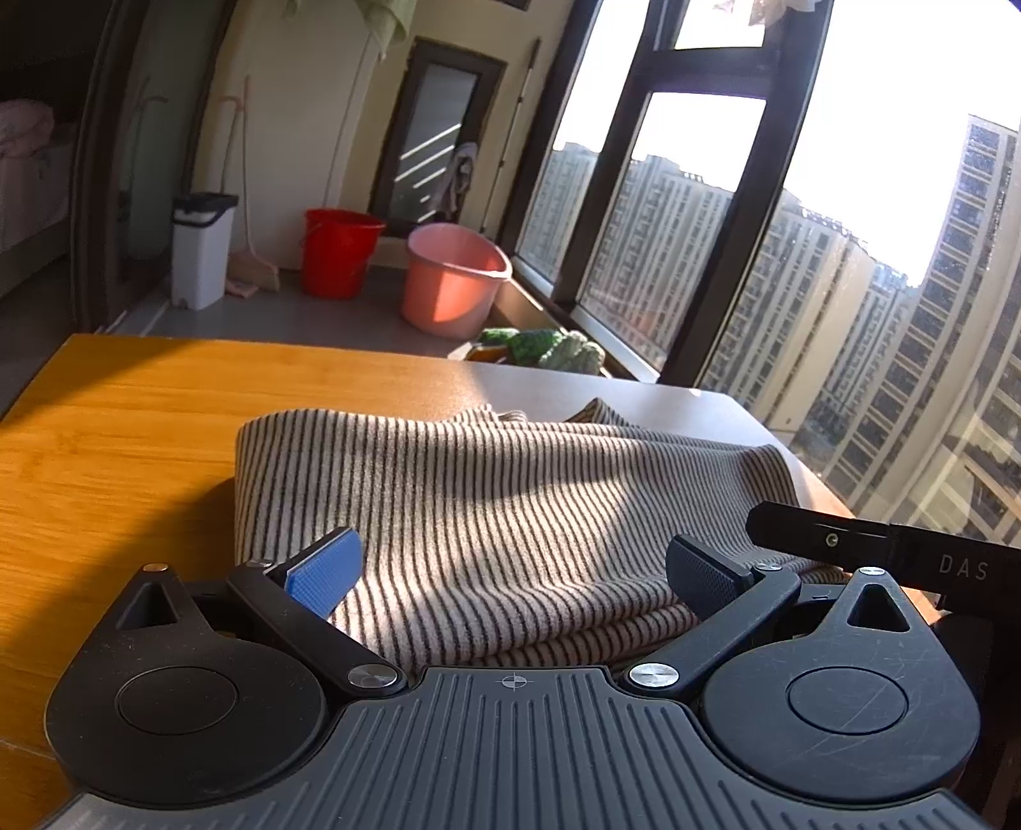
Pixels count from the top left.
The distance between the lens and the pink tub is one hundred sixty-four centimetres.
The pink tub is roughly thirty-six centimetres across.
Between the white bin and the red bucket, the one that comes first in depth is the white bin.
